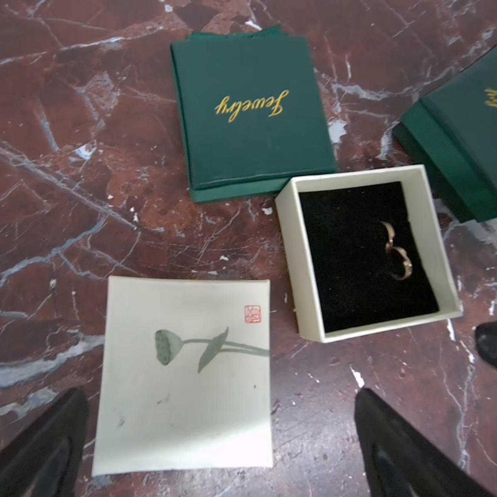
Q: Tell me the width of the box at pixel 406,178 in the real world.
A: 0.090 meters
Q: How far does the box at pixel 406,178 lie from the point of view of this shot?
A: 0.175 meters
